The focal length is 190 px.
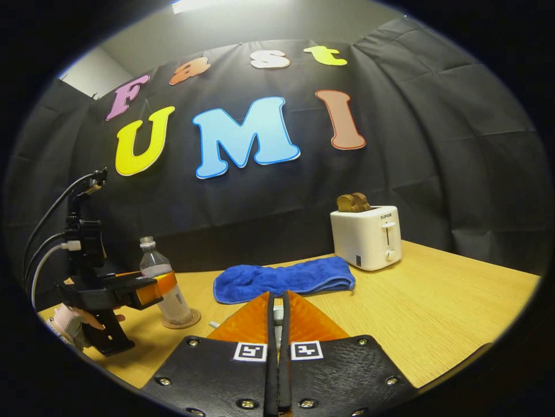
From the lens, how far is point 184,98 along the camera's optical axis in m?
0.64

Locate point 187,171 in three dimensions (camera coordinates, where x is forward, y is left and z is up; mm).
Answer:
(590, 321, 150)

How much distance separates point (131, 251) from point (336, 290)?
76.6cm

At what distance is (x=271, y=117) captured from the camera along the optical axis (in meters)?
0.62

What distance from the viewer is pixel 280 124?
0.62 meters

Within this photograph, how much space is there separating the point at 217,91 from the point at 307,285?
904mm

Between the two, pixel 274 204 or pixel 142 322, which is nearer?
pixel 142 322

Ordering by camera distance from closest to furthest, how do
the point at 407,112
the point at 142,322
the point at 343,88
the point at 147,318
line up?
1. the point at 142,322
2. the point at 147,318
3. the point at 407,112
4. the point at 343,88

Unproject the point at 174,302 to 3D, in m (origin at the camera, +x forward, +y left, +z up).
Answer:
(0.244, 0.178, -0.183)

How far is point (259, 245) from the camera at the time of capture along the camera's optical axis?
0.59 meters

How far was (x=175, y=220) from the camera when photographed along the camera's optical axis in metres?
0.58

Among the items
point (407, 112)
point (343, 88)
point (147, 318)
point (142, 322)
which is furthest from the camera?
point (343, 88)

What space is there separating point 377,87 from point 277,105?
542 mm

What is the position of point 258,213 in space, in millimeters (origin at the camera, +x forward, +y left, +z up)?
(592, 62, -18)

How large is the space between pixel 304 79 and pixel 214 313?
1039 millimetres

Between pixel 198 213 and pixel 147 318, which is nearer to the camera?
pixel 147 318

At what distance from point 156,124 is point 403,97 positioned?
1103 millimetres

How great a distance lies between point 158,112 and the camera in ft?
1.99

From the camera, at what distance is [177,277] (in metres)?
0.55

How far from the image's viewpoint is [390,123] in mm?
616

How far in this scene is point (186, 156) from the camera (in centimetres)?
59.5

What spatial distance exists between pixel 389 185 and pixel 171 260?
898 millimetres
